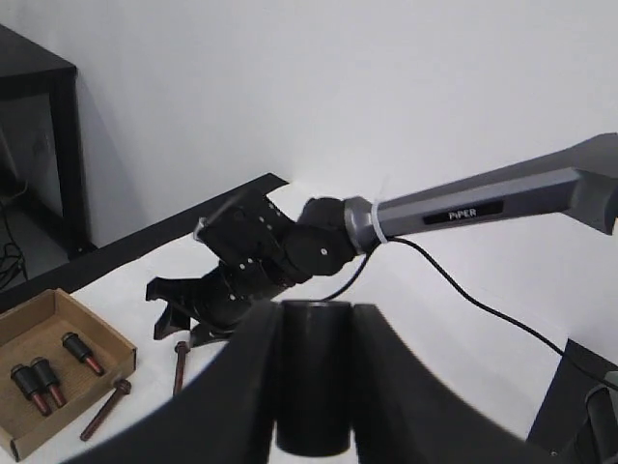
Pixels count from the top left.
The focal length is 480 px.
**Question:** Check which of the black cylindrical sleeve near 311,387 and point 108,18 is farther from the camera.
**Answer:** Point 108,18

**Question:** So how far away from us is point 386,385 in this picture? A rough figure will do. Don't use digits.
**Answer:** Eight centimetres

**Question:** Point 215,138 nearer to the lens than point 130,223? (Y/N)
**Answer:** Y

**Question:** Which is nearer in depth, point 442,449 or point 199,177?
**Answer:** Point 442,449

